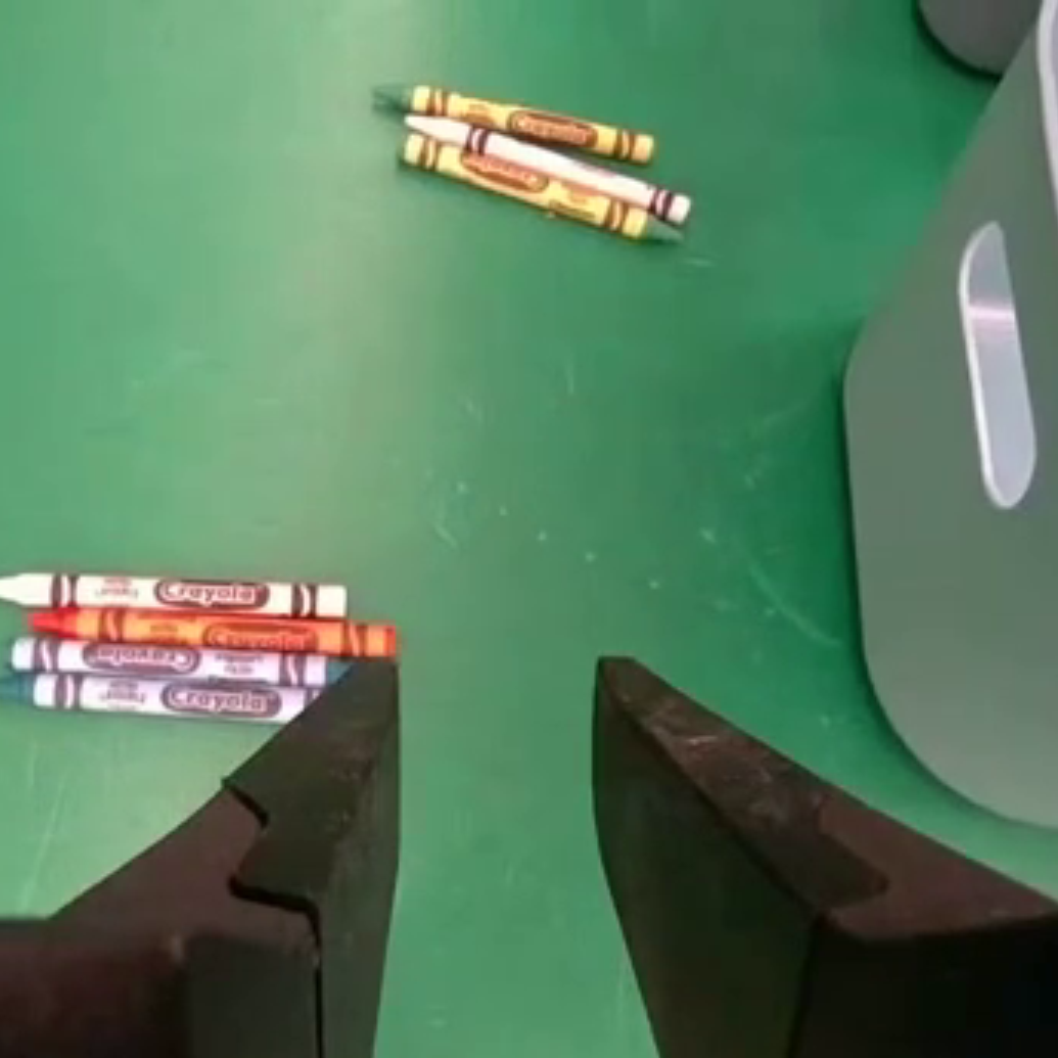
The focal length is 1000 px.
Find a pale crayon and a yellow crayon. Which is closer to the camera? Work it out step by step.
Pale crayon: pixel (47, 593), depth ≈ 25.2 cm
Yellow crayon: pixel (430, 154), depth ≈ 31.2 cm
Comparison: 25.2 < 31.2
Closer: pale crayon
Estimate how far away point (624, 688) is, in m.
0.098
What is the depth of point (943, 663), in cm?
22.2
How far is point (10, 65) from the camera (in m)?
0.319
